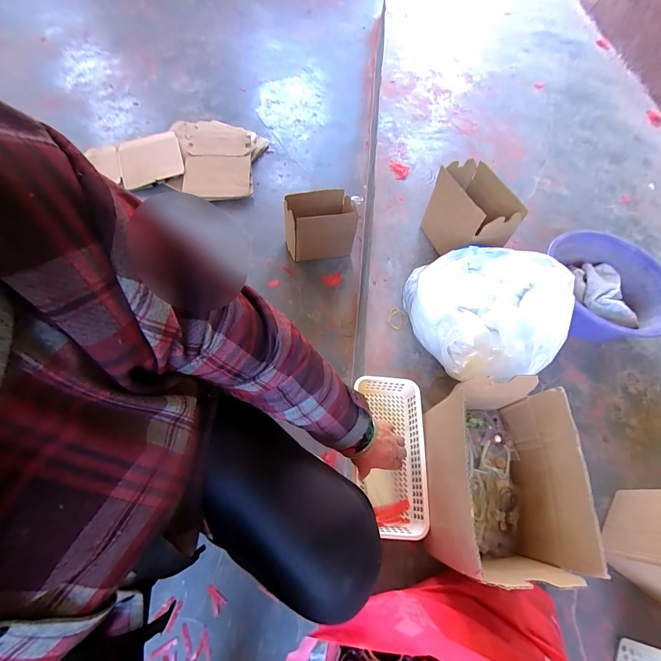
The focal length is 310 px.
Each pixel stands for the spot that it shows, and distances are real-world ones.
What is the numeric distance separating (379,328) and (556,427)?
386 millimetres

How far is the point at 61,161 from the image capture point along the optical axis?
0.147m

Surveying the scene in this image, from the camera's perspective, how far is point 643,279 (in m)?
0.771

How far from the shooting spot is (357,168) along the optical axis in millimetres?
1278

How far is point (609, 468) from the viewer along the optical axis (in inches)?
23.60

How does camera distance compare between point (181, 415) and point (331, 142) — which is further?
point (331, 142)

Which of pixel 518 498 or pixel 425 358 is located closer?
pixel 518 498

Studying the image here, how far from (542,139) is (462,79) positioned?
0.465 metres

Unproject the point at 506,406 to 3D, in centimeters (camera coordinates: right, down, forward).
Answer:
(31.5, 13.7, 55.2)

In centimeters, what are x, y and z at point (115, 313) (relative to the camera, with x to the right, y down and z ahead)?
(-11.5, -0.9, 16.5)

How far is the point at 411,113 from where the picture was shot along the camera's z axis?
117.9 centimetres

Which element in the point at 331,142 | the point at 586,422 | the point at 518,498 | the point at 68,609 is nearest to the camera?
the point at 68,609

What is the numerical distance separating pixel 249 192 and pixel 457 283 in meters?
0.872

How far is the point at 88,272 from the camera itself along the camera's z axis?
0.153m

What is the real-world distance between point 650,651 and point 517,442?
32.2 cm

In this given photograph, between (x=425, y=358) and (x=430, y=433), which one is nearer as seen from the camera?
(x=430, y=433)

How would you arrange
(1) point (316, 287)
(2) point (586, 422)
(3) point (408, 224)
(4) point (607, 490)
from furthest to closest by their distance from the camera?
1. (1) point (316, 287)
2. (3) point (408, 224)
3. (2) point (586, 422)
4. (4) point (607, 490)

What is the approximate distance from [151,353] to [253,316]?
12.3cm

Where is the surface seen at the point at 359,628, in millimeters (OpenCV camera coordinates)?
(30, 317, 328)

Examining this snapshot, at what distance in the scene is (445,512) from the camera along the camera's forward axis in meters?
0.450

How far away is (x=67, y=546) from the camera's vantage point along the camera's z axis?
0.180 meters

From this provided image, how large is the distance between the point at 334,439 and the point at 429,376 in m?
0.315

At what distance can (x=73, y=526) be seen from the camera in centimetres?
18.1
